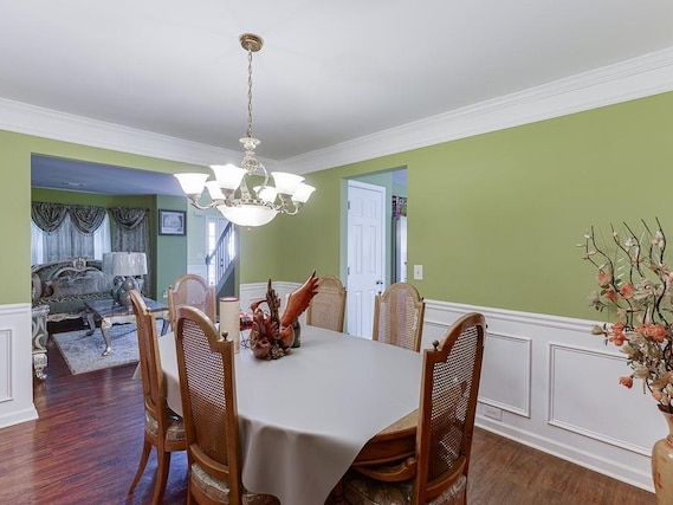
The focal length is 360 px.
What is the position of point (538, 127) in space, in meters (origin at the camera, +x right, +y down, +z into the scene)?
(1.41, -0.87, 2.51)

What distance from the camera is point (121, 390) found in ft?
11.0

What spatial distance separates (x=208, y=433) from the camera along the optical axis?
4.54 ft

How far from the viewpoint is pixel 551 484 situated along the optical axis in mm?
2107

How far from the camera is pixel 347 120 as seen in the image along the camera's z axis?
306 cm

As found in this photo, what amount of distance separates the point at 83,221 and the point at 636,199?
28.1 ft

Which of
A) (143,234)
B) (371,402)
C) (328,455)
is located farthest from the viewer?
(143,234)

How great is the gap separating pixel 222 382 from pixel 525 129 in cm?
256

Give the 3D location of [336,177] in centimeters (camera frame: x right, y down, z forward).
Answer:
(0, -81, 391)

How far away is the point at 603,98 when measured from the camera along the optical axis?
2243 millimetres

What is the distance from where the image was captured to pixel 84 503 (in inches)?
74.6

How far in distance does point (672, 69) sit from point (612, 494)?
2.40 m

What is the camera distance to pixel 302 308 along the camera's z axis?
2.01 m

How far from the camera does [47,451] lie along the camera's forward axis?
2368 mm

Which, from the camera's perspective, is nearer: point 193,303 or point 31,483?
point 31,483

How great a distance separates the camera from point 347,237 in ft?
13.1

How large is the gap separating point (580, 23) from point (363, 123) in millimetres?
1695

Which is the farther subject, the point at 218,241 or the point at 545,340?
the point at 218,241

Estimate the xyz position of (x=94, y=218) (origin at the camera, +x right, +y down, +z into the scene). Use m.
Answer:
(-4.99, -0.71, 7.34)

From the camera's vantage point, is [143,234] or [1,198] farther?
[143,234]

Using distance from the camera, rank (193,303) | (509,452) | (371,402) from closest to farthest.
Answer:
(371,402) → (509,452) → (193,303)

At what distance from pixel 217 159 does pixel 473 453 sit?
3.60m

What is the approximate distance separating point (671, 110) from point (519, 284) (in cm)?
130
